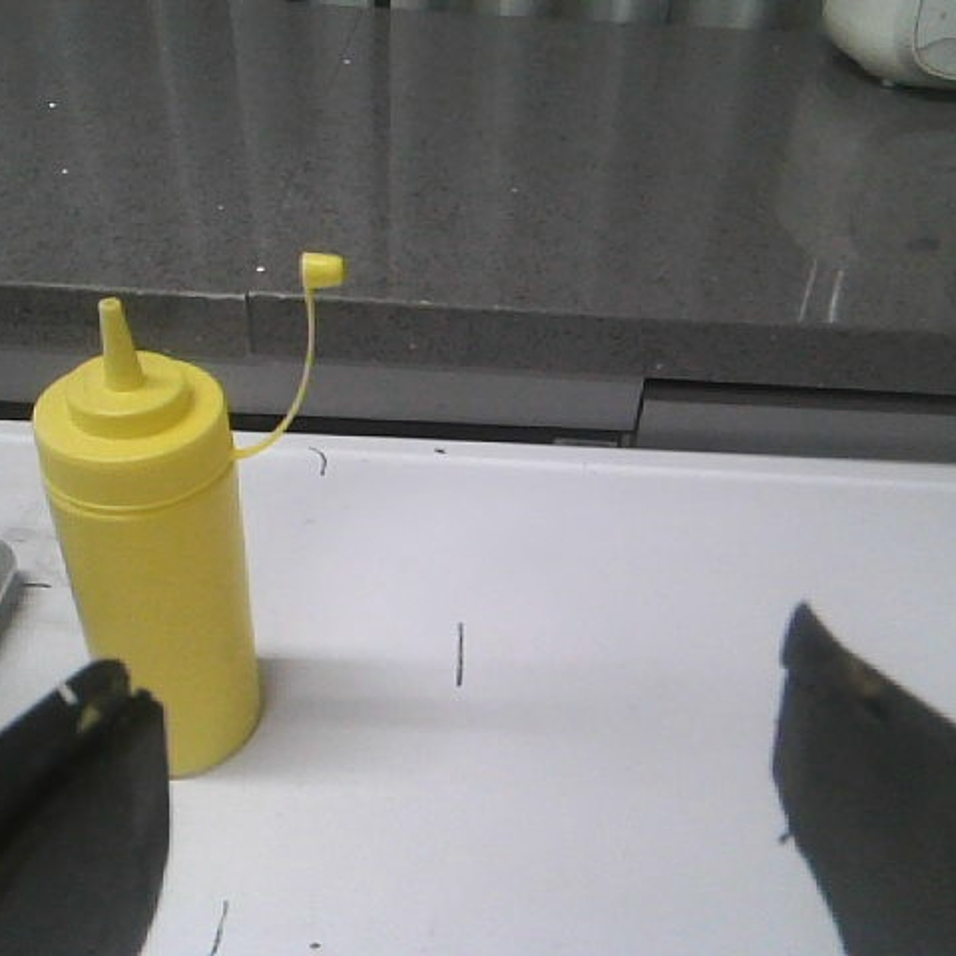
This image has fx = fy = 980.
Q: How far does the arm still need to advance before the fingertips are even with the yellow bottle seen at (134, 437)?
1: 18.9 cm
2: 110.9 cm
3: 61.5 cm
4: 34.1 cm
A: 1: 18.9 cm
Q: The yellow bottle seen at (134, 437) on the left side of the tool?
1: No
2: Yes
A: 2: Yes
